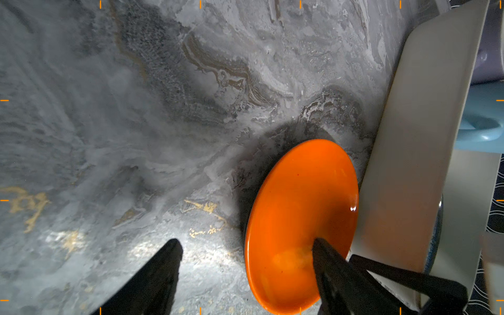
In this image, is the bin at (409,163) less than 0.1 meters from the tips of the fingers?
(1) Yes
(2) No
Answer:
2
